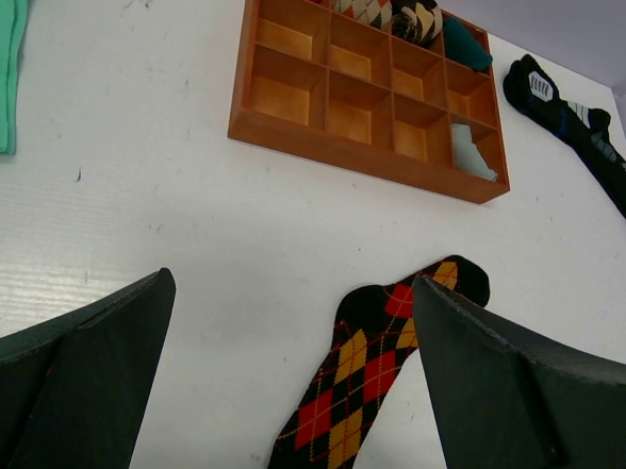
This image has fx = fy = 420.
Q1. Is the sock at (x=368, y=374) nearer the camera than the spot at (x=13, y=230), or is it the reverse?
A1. spot at (x=13, y=230)

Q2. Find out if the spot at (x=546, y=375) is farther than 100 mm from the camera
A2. No

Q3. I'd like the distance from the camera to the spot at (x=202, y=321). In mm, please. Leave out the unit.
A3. 361

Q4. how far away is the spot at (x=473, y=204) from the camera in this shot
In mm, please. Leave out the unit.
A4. 550

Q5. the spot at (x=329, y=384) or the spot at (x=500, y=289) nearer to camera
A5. spot at (x=329, y=384)

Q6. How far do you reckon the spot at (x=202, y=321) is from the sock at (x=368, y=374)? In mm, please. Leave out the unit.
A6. 167

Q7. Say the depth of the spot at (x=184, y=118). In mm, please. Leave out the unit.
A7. 409

